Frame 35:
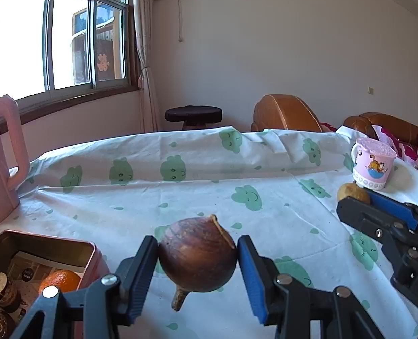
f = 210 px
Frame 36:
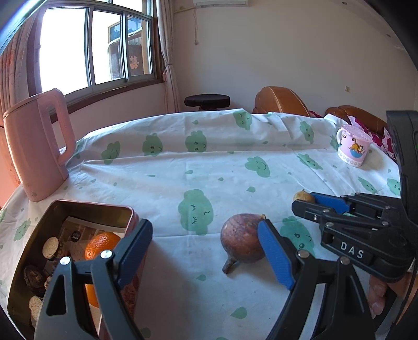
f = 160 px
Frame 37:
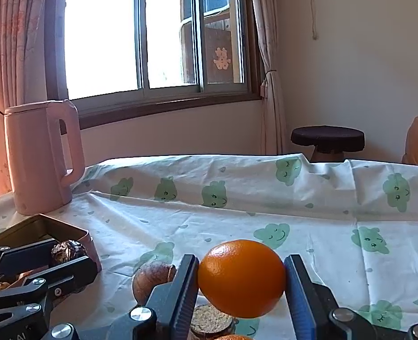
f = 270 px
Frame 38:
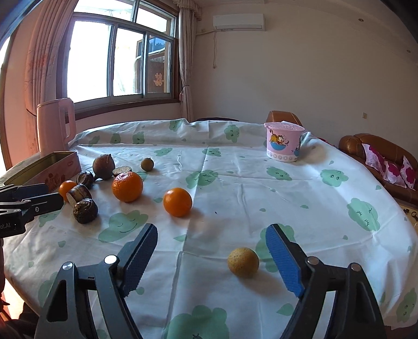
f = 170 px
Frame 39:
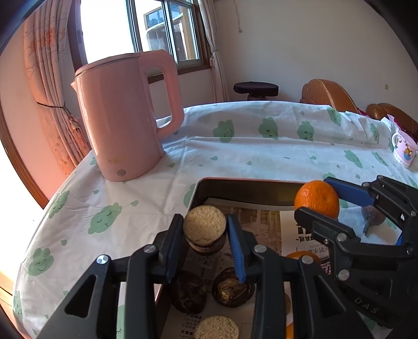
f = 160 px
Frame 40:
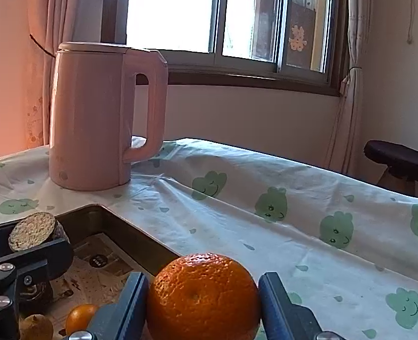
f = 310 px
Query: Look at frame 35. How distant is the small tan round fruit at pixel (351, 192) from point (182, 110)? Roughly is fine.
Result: 211 cm
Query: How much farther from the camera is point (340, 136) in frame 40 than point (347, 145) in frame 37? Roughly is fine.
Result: 36 cm
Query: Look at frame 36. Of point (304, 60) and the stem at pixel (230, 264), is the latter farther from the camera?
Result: No
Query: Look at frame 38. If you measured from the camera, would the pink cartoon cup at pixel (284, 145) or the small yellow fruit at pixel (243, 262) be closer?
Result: The small yellow fruit
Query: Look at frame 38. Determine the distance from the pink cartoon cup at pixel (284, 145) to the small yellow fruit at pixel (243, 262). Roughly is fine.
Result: 31 cm
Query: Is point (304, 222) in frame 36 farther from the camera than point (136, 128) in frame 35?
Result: No
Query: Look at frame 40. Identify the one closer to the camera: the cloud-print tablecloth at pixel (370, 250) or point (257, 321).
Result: Point (257, 321)
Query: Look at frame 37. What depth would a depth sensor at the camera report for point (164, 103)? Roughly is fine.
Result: 163 cm
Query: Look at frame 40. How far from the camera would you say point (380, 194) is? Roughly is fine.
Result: 36 cm
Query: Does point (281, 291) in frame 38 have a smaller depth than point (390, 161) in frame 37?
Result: Yes
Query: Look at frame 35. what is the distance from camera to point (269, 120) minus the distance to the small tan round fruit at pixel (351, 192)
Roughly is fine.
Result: 142 cm
